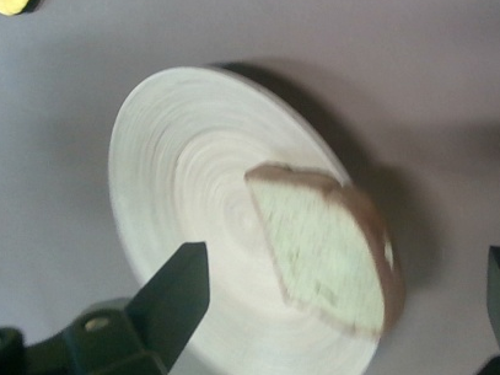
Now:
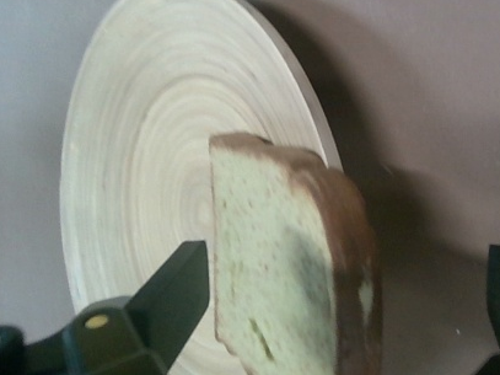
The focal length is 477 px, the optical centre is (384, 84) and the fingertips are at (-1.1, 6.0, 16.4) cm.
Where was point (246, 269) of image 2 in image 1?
[301, 256]
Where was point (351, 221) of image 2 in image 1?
[370, 214]
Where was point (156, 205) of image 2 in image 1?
[205, 224]
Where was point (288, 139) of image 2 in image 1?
[303, 164]
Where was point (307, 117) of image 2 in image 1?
[316, 149]
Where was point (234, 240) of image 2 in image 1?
[285, 239]
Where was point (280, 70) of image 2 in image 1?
[286, 120]
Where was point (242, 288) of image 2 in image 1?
[302, 267]
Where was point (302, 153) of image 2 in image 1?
[323, 175]
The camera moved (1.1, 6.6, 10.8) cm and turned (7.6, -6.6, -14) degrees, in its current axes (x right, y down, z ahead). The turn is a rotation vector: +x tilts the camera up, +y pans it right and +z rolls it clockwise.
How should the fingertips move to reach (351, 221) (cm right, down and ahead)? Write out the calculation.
Match in image 1: (370, 214)
Lens distortion: small
Corrected for the turn = (370, 214) rotated by (-7.6, 6.6, 14) degrees = (385, 283)
Disparity in y = 283 - 221 = 62 px
Pixels from centre = 283 - 84 = 199 px
Depth = (focal length × move down - pixels from centre × move ahead) / disparity = (477 × 6.6 - 199 × 10.8) / 62 = (3148.2 - 2149.2) / 62 = 999 / 62 = 16.1 cm
Right of the camera = (x - centre x) × depth / focal length = (351 - 384) × 16.1 / 477 = -1.1 cm
Down from the camera = (y - centre y) × depth / focal length = (221 - 84) × 16.1 / 477 = 4.6 cm
Offset = (right, down, depth) - fingertips = (-1.1, 4.6, 16.1) - (-1.1, 6.0, 16.4) = (0.0, -1.4, -0.3) cm
Between the fingers? maybe
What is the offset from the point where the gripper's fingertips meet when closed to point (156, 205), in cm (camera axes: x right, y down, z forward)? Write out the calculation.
Match in image 1: (205, 224)
Lens distortion: small
Corrected for the turn = (205, 224) rotated by (-7.6, 6.6, 14) degrees = (223, 246)
Disparity in x = 223 - 156 = 67 px
Pixels from centre = 223 - 384 = -161 px
Depth = (focal length × move right - pixels from centre × move ahead) / disparity = (477 × 1.1 - (-161) × 10.8) / 67 = (524.7 - (-1738.8)) / 67 = 2263.5 / 67 = 33.8 cm
Right of the camera ≈ -16.2 cm
Down from the camera ≈ 8.7 cm
Offset = (right, down, depth) - fingertips = (-16.2, 8.7, 33.8) - (-1.1, 6.0, 16.4) = (-15.1, 2.7, 17.4) cm
Between the fingers? no
